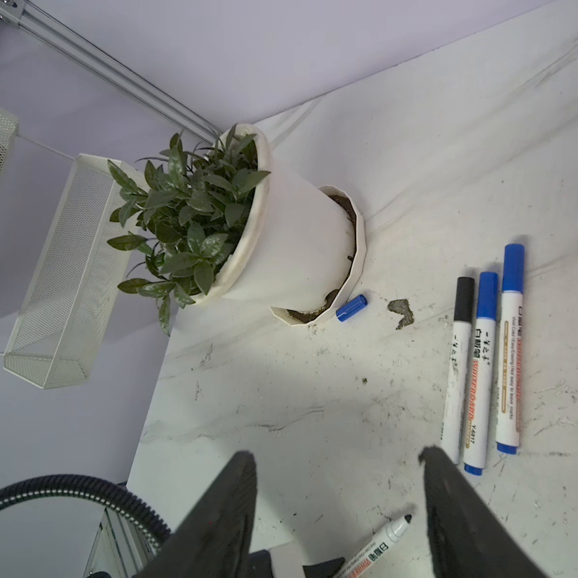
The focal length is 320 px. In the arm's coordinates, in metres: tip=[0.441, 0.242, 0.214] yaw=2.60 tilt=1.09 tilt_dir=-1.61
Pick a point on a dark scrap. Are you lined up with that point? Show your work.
Dark scrap: pixel (400, 311)
Where the gripper would land if lowered vertically: (511, 447)
Error right in the picture ≈ -0.076 m
Error up in the picture ≈ 0.108 m
Picture right, in the arm's axes = (cos(yaw), sin(yaw)) = (cos(2.60), sin(2.60)) = (-0.857, 0.516)
Picture up, in the arm's axes = (-sin(yaw), cos(yaw)) = (-0.516, -0.857)
Move = error right × picture right + error up × picture up = -0.076 × (-0.857, 0.516) + 0.108 × (-0.516, -0.857) = (0.009, -0.132) m
Goal = tip + move = (0.441, 0.242) + (0.009, -0.132) = (0.450, 0.110) m
Distance to move = √(0.009² + (-0.132)²) = 0.132 m
Lined up (within 0.02 m)? 0.132 ≥ 0.02, so no
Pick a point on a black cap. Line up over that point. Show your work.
Black cap: pixel (464, 299)
Where the gripper would land if lowered vertically: (511, 447)
Error right in the picture ≈ -0.012 m
Error up in the picture ≈ 0.100 m
Picture right, in the arm's axes = (cos(yaw), sin(yaw)) = (cos(2.60), sin(2.60)) = (-0.857, 0.516)
Picture up, in the arm's axes = (-sin(yaw), cos(yaw)) = (-0.516, -0.857)
Move = error right × picture right + error up × picture up = -0.012 × (-0.857, 0.516) + 0.100 × (-0.516, -0.857) = (-0.041, -0.092) m
Goal = tip + move = (0.441, 0.242) + (-0.041, -0.092) = (0.400, 0.150) m
Distance to move = √((-0.041)² + (-0.092)²) = 0.101 m
Lined up already (within 0.02 m)? 0.101 ≥ 0.02, so no
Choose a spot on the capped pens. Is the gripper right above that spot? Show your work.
Capped pens: pixel (483, 370)
Where the gripper would land if lowered vertically: (511, 447)
Error right in the picture ≈ -0.008 m
Error up in the picture ≈ 0.048 m
Picture right, in the arm's axes = (cos(yaw), sin(yaw)) = (cos(2.60), sin(2.60)) = (-0.857, 0.516)
Picture up, in the arm's axes = (-sin(yaw), cos(yaw)) = (-0.516, -0.857)
Move = error right × picture right + error up × picture up = -0.008 × (-0.857, 0.516) + 0.048 × (-0.516, -0.857) = (-0.018, -0.045) m
Goal = tip + move = (0.441, 0.242) + (-0.018, -0.045) = (0.423, 0.197) m
Distance to move = √((-0.018)² + (-0.045)²) = 0.048 m
Lined up (within 0.02 m)? 0.048 ≥ 0.02, so no
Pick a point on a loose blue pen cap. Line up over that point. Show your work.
Loose blue pen cap: pixel (351, 307)
Where the gripper would land if lowered vertically: (511, 447)
Error right in the picture ≈ -0.127 m
Error up in the picture ≈ 0.121 m
Picture right, in the arm's axes = (cos(yaw), sin(yaw)) = (cos(2.60), sin(2.60)) = (-0.857, 0.516)
Picture up, in the arm's axes = (-sin(yaw), cos(yaw)) = (-0.516, -0.857)
Move = error right × picture right + error up × picture up = -0.127 × (-0.857, 0.516) + 0.121 × (-0.516, -0.857) = (0.046, -0.169) m
Goal = tip + move = (0.441, 0.242) + (0.046, -0.169) = (0.487, 0.073) m
Distance to move = √(0.046² + (-0.169)²) = 0.175 m
Lined up already (within 0.02 m)? 0.175 ≥ 0.02, so no
